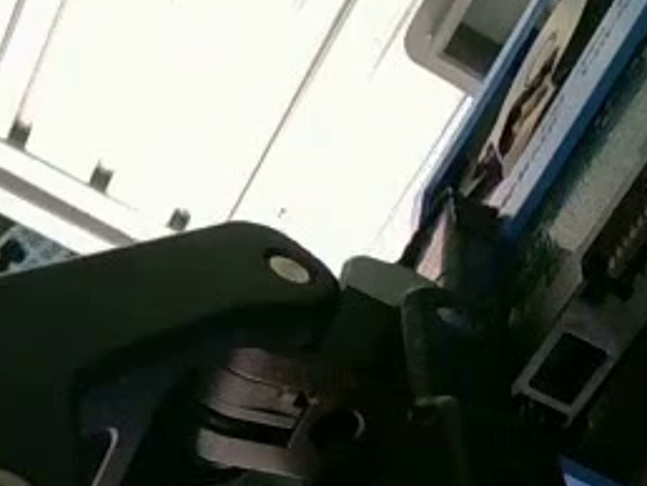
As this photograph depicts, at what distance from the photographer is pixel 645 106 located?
0.389 ft

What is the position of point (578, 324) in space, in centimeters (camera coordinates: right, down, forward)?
(3.0, 0.9, 11.3)

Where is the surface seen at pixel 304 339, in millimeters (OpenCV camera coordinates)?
(-2, 11, 113)

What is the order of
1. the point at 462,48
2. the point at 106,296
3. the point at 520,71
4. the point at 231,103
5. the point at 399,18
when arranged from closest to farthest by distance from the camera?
1. the point at 106,296
2. the point at 520,71
3. the point at 462,48
4. the point at 399,18
5. the point at 231,103

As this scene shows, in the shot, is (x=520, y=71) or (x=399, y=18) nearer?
(x=520, y=71)

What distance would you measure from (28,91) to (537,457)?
1.393 feet

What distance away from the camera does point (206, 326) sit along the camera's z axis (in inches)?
4.02

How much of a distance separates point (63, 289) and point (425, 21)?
350mm

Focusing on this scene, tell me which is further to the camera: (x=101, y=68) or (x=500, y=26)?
(x=101, y=68)

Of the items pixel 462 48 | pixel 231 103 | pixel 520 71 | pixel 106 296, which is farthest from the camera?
pixel 231 103

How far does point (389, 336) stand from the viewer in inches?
4.78

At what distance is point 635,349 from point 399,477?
0.034 m

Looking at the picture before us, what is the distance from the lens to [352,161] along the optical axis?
1.536 feet

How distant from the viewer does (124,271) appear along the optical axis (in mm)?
104

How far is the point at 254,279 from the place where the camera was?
0.364 feet

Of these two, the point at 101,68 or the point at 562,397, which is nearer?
the point at 562,397

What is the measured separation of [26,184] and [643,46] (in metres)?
0.412

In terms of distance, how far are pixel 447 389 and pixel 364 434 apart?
0.016 m

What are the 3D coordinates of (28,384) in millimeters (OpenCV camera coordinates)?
(-24, 12, 85)

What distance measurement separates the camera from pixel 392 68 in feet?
1.467

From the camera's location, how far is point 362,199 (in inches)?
18.71

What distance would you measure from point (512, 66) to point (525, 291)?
9.4 centimetres

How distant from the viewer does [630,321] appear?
4.41 inches
